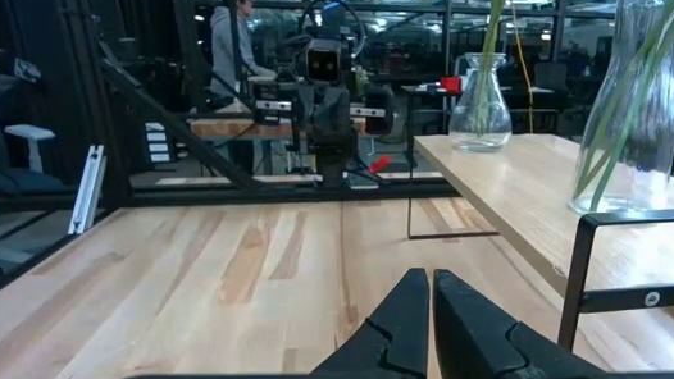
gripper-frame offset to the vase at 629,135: Right: 5 in / up: 1 in / forward: 6 in.
